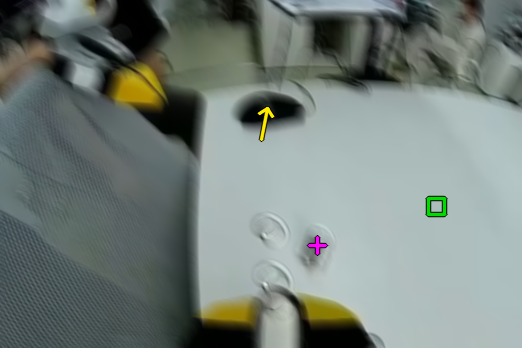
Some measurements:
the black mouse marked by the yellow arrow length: 106 mm.
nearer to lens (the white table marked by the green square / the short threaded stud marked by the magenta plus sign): The short threaded stud.
